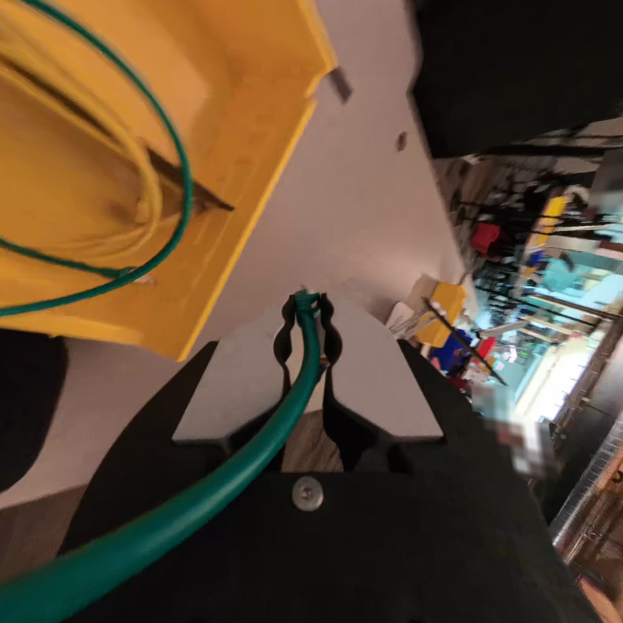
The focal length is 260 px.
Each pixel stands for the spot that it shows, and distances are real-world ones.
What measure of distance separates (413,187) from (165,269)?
0.64 meters

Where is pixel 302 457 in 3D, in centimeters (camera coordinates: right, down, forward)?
(-9.0, 147.8, 264.8)

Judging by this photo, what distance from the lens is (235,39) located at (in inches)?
8.93

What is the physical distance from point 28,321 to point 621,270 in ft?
23.58

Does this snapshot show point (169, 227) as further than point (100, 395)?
No

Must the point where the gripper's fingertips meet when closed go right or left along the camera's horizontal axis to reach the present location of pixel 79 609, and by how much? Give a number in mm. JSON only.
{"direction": "left", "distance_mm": 32}

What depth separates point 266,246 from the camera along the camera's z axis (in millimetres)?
371

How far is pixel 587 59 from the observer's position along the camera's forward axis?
51.6cm

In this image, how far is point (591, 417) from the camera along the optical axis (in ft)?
14.31

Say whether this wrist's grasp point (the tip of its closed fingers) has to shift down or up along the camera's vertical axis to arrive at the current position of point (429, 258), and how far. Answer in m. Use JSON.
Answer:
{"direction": "up", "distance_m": 0.190}

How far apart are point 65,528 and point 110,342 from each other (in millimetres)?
1475

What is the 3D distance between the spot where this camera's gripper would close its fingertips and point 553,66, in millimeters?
803

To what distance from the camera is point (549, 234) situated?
117.17 inches

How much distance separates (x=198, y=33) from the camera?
22.3 centimetres

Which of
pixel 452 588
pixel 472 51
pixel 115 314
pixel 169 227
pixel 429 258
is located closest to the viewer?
pixel 452 588

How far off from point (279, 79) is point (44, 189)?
0.687 feet

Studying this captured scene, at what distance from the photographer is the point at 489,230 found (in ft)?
12.08

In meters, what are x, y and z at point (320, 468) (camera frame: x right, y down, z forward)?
(0.106, 1.926, 3.209)

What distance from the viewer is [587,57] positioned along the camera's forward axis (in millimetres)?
514

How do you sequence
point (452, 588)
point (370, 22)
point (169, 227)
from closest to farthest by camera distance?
point (452, 588) < point (169, 227) < point (370, 22)

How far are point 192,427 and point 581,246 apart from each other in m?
3.62

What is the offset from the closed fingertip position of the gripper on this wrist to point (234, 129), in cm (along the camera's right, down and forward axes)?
(-7.2, -16.7, 10.4)

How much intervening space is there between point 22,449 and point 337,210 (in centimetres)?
49.2

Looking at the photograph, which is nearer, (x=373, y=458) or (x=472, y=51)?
(x=373, y=458)

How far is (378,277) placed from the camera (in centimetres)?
72.4

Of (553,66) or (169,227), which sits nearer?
(169,227)

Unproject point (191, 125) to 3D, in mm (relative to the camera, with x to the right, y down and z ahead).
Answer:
(-112, -173, 244)
